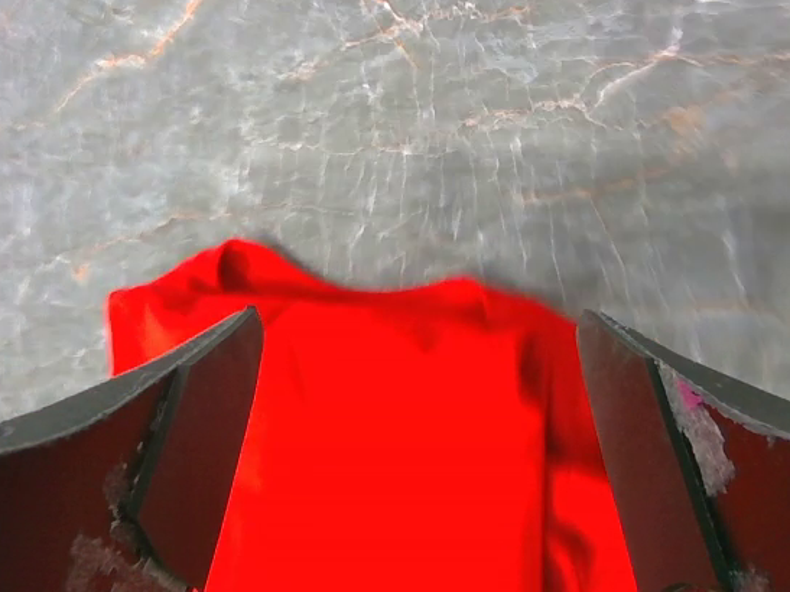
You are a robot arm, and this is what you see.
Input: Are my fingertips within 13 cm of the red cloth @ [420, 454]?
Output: yes
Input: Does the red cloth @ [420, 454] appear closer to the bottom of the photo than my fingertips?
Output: yes
